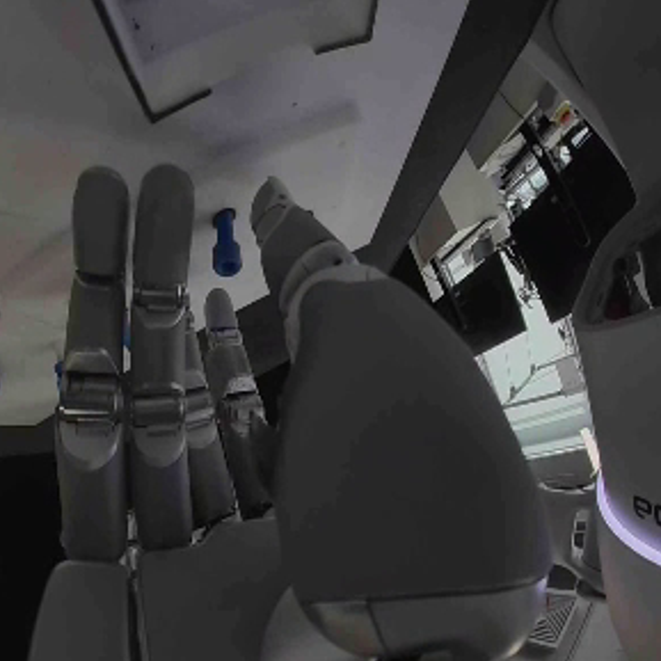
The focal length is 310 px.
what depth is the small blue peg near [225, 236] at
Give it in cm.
roughly 12.9 cm

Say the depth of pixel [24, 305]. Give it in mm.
roughly 97 mm

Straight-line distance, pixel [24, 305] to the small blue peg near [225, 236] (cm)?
roughly 10.4 cm

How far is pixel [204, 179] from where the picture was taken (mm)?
roughly 112 mm

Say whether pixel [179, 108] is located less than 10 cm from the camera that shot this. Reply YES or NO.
YES

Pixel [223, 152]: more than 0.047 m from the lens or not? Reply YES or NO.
YES

